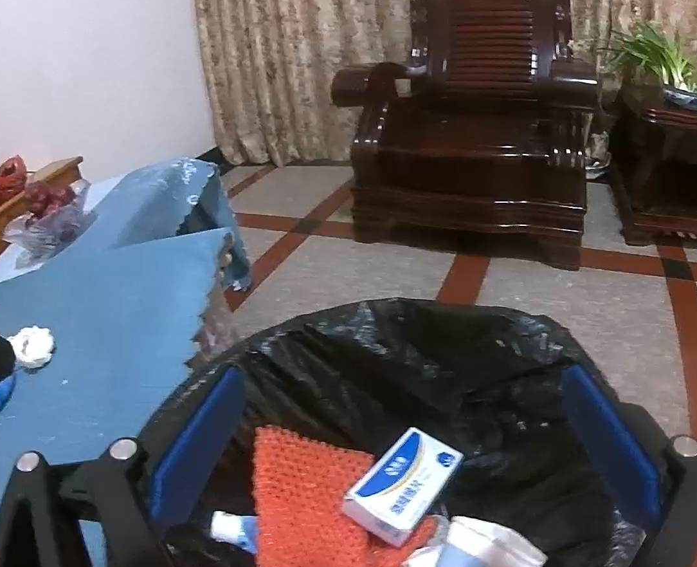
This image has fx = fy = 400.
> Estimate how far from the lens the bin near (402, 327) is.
32.2cm
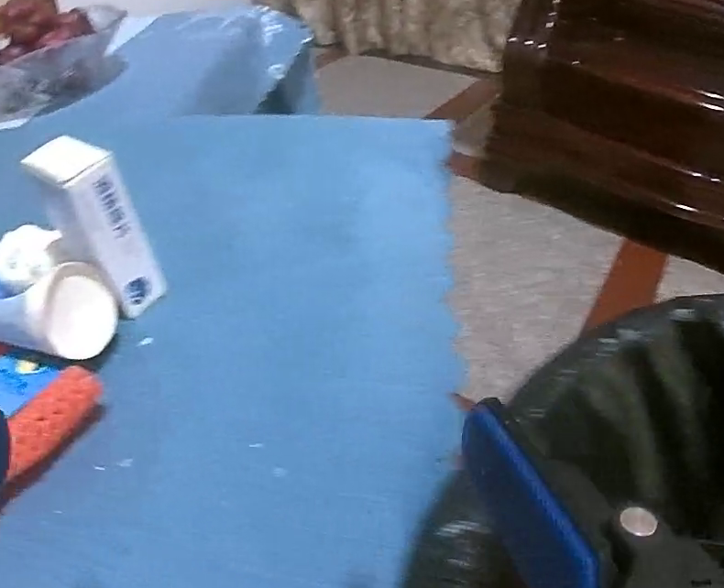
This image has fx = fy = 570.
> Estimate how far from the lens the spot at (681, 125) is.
101.8cm
